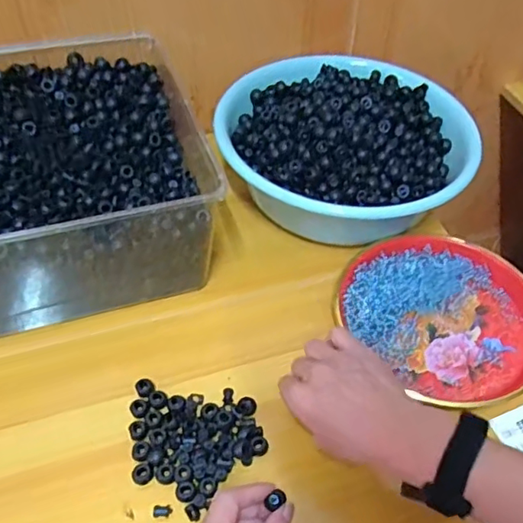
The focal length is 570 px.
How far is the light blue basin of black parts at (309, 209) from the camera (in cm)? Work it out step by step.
Endpoints: (216, 143), (482, 143)
True size ≈ 32.3 cm
Size in the image = 482 − 216 = 266 px
Depth = focal length × true size / size in the image = 570 × 32.3 / 266 = 69.2 cm
